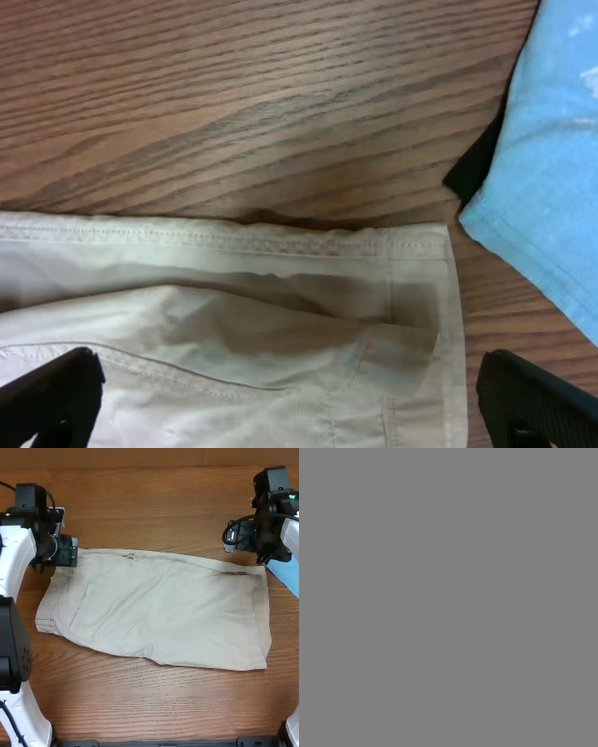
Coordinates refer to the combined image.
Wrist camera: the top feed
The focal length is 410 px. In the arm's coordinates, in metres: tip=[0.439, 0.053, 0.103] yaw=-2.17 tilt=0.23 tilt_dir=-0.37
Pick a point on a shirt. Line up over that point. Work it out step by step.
Shirt: at (592, 163)
Where the gripper would land: (302, 248)
Gap right in the picture ≈ 0.121 m
Gap up in the picture ≈ 0.045 m
Picture right, in the arm's axes = (cos(yaw), sin(yaw)) = (cos(-2.17), sin(-2.17)) = (-0.564, -0.826)
Picture up, in the arm's axes = (-sin(yaw), cos(yaw)) = (0.826, -0.564)
Move = gap right × picture right + gap up × picture up = 0.121 × (-0.564, -0.826) + 0.045 × (0.826, -0.564) = (-0.031, -0.125) m
Goal = tip + move = (0.439, 0.053) + (-0.031, -0.125) = (0.408, -0.072) m
Distance to move = √((-0.031)² + (-0.125)²) = 0.129 m
Lined up before the move (within 0.02 m)? 0.129 ≥ 0.02, so no
